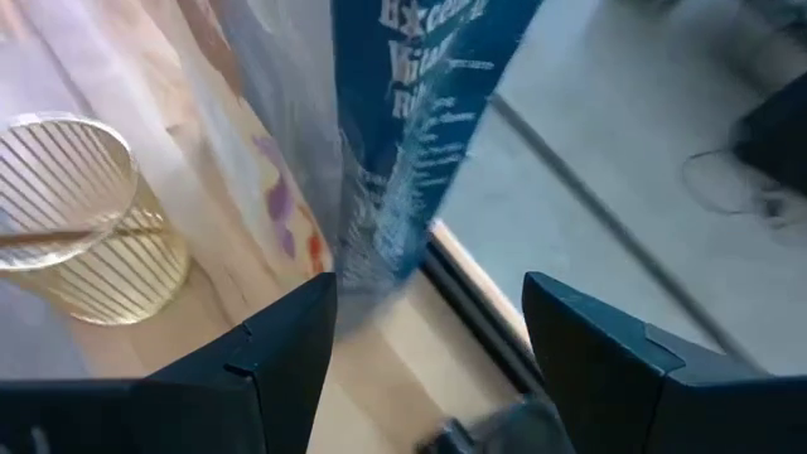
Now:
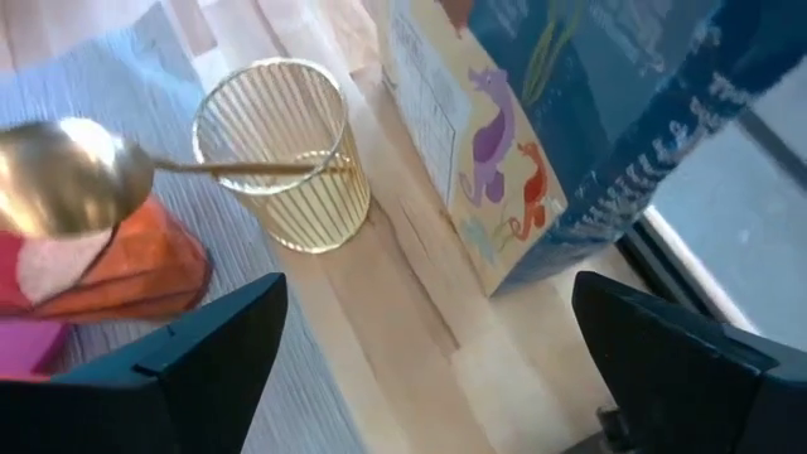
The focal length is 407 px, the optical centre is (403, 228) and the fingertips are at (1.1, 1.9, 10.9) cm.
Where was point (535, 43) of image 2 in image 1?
[284, 118]
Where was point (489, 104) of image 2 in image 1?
[271, 167]
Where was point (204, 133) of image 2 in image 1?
out of view
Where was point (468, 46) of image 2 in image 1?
[247, 113]
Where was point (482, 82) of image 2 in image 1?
[262, 147]
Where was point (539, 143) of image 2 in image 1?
[310, 207]
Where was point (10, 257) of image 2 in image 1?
out of view
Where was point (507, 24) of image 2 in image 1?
[266, 97]
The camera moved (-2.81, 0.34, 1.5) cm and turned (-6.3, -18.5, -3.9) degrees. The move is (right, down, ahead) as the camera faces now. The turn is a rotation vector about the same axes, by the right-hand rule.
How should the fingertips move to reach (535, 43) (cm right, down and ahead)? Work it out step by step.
Same point in image 1: (284, 118)
Lens distortion: small
Without the rotation = (284, 118) rotated by (6.3, 18.5, 3.9) degrees = (426, 70)
Disparity in x = 426 - 535 = -109 px
Pixels from centre = 426 - 403 = 23 px
Depth = (focal length * move right - pixels from centre * move ahead) / disparity = (407 * (-2.81) - 23 * 1.5) / (-109) = (-1143.67 - 34.5) / (-109) = -1178.17 / (-109) = 10.8 cm
Right of the camera = (x - centre x) * depth / focal length = (535 - 403) * 10.8 / 407 = 3.5 cm
Down from the camera = (y - centre y) * depth / focal length = (43 - 228) * 10.8 / 407 = -4.9 cm
From the fingertips = (right, down, depth) - fingertips = (3.5, -4.9, 10.8) - (1.1, 1.9, 10.9) = (2.4, -6.8, -0.1) cm
Would the fingertips close on that exact spot? no
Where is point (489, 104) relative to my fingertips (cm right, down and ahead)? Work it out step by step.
Same point in image 1: (271, 167)
Lens distortion: small
Without the rotation = (271, 167) rotated by (6.3, 18.5, 3.9) degrees = (411, 120)
Disparity in x = 411 - 489 = -78 px
Pixels from centre = 411 - 403 = 8 px
Depth = (focal length * move right - pixels from centre * move ahead) / disparity = (407 * (-2.81) - 8 * 1.5) / (-78) = (-1143.67 - 12) / (-78) = -1155.67 / (-78) = 14.8 cm
Right of the camera = (x - centre x) * depth / focal length = (489 - 403) * 14.8 / 407 = 3.1 cm
Down from the camera = (y - centre y) * depth / focal length = (104 - 228) * 14.8 / 407 = -4.5 cm
From the fingertips = (right, down, depth) - fingertips = (3.1, -4.5, 14.8) - (1.1, 1.9, 10.9) = (2.0, -6.4, 3.9) cm
Would the fingertips close on that exact spot? no
